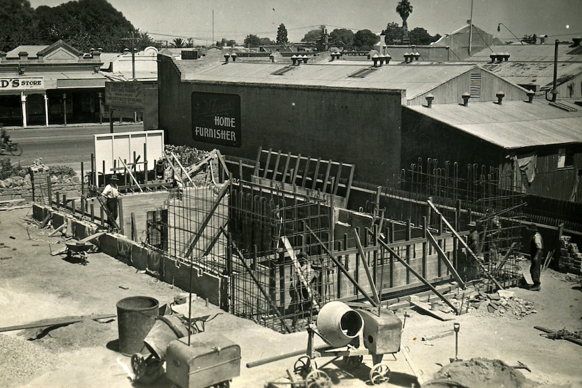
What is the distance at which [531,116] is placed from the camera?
97.6 ft

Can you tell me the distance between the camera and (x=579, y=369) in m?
13.6

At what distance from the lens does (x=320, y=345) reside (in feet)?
45.6

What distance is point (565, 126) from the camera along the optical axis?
29062mm

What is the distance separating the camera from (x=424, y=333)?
50.9 ft

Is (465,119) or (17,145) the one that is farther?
(17,145)

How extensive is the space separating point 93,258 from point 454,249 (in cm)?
1158

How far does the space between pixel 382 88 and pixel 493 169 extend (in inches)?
232

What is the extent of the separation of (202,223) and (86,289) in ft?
15.0

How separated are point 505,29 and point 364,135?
56.9m

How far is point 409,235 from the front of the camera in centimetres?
1912

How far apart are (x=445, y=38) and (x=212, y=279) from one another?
55.4 meters

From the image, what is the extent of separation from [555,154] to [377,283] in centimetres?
1209

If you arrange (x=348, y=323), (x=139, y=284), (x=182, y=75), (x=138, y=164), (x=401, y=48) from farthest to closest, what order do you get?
(x=401, y=48) > (x=182, y=75) > (x=138, y=164) > (x=139, y=284) > (x=348, y=323)

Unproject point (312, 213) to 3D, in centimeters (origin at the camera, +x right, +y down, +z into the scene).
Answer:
(84, 75, 2572)

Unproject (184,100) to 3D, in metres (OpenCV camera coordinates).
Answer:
(-6.24, -5.50, 39.34)

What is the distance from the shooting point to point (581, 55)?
45.9 metres

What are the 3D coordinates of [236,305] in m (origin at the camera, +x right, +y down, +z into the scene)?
(-1.43, 2.92, 17.59)

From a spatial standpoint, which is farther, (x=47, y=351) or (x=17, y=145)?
(x=17, y=145)

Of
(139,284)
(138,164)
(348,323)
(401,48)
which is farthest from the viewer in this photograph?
(401,48)

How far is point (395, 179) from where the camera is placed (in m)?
26.5

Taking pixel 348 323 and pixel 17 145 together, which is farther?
pixel 17 145

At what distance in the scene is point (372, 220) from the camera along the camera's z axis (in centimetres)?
2238
